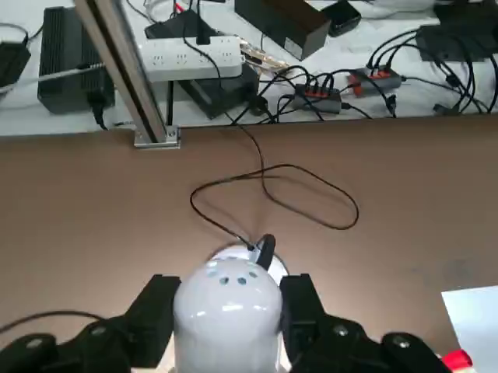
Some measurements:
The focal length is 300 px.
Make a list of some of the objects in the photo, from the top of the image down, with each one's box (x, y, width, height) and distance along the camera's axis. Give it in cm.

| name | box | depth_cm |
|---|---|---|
| black box | [235, 0, 95, 61] | 62.2 |
| black box | [321, 0, 41, 37] | 70.4 |
| black box | [38, 7, 76, 106] | 58.6 |
| black box | [416, 23, 82, 39] | 68.1 |
| white power strip | [139, 37, 106, 45] | 54.1 |
| white paper sheet | [442, 286, 56, 87] | 45.6 |

